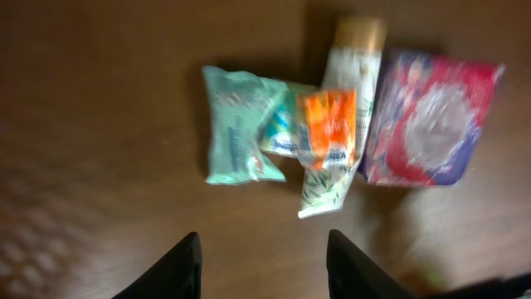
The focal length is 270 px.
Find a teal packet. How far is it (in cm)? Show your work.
Pixel: (246, 95)
Edges: (244, 71), (244, 182)
Size in pixels = 182 - 71 = 111 px
Actual size ≈ 10.9 cm
Depth = focal length * actual size / size in pixels = 270 * 10.9 / 111 = 26.5 cm
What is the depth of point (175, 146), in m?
0.294
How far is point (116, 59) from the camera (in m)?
0.261
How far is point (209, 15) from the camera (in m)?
0.261
